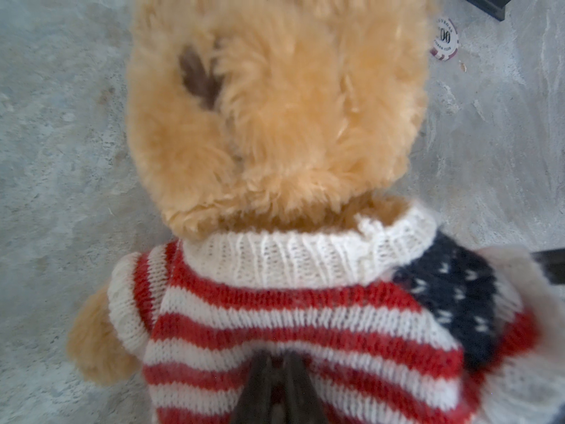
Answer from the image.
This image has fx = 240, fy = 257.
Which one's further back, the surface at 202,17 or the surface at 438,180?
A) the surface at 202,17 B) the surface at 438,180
B
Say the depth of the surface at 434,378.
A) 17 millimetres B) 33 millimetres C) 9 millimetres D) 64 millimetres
D
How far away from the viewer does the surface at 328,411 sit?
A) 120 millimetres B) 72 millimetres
B
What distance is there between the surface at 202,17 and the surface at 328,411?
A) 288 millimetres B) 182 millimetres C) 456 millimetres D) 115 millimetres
D
